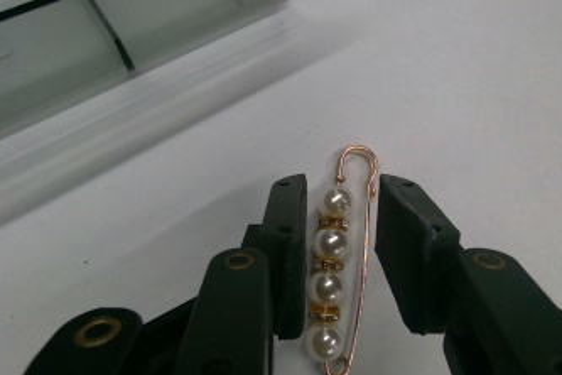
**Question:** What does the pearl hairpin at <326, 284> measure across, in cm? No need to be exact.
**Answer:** 2 cm

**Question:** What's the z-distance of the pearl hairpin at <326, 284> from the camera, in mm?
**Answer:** 114 mm

